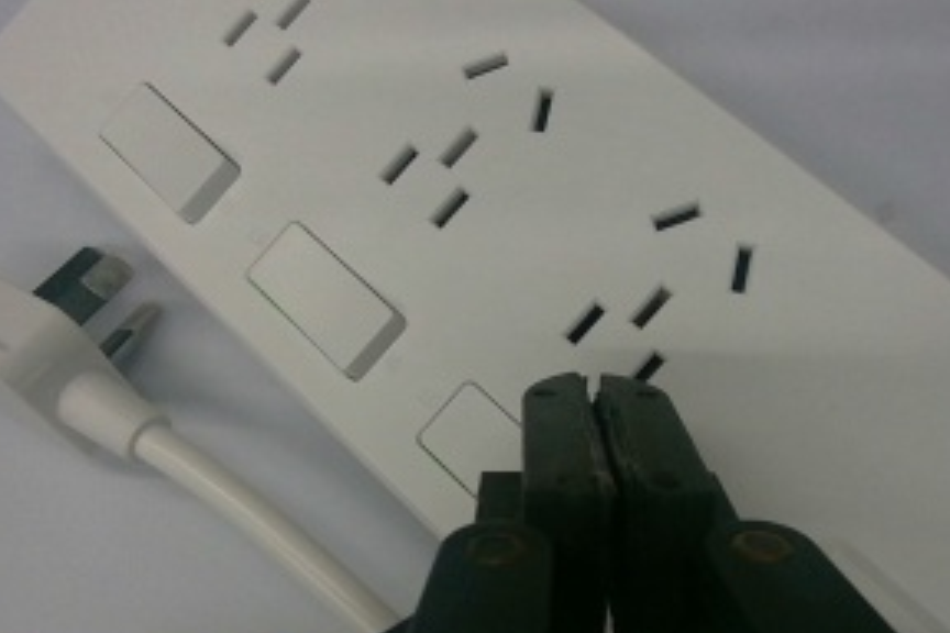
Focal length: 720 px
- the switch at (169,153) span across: 0.013 m
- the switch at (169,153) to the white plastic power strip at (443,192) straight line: 0.054 m
